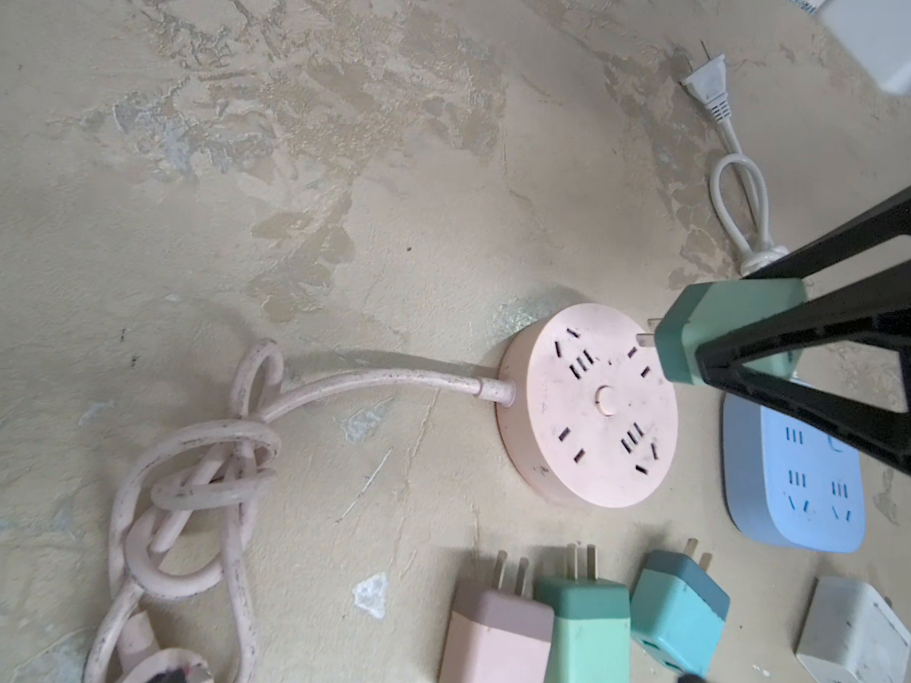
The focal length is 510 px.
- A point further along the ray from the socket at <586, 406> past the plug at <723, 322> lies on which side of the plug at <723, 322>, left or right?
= right
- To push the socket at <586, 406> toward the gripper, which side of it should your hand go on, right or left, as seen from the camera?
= right
